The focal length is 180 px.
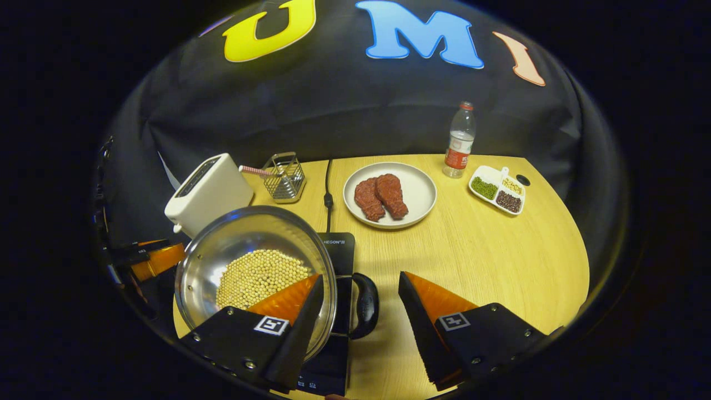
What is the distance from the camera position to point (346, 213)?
0.385m

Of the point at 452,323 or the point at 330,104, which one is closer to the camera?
the point at 452,323

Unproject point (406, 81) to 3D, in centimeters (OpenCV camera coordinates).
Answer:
(13.5, -37.6, 35.8)

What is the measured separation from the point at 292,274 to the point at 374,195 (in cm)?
24.3

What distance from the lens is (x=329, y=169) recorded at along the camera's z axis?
1.689 feet

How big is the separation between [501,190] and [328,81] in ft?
1.889

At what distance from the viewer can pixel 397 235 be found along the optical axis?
33.0 cm

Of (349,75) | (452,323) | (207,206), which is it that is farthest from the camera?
(349,75)

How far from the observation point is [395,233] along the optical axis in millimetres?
334

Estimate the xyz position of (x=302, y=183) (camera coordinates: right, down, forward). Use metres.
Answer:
(-0.139, -0.062, 0.440)

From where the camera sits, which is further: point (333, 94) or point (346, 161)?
point (346, 161)

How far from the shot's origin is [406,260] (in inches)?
11.34

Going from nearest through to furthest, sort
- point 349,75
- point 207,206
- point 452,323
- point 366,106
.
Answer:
point 452,323 → point 207,206 → point 349,75 → point 366,106

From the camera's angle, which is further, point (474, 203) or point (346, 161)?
point (346, 161)

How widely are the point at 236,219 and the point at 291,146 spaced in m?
0.385

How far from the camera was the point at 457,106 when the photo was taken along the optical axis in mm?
386

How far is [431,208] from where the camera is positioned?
32.8 centimetres

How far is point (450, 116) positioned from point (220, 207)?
66.9 cm

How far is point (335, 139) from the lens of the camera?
52.4 cm

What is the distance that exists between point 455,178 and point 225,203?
58.1 cm

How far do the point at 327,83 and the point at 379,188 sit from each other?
363 mm

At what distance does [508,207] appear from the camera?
0.312 metres

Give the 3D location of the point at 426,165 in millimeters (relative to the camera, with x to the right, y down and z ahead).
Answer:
(208, -131, 484)
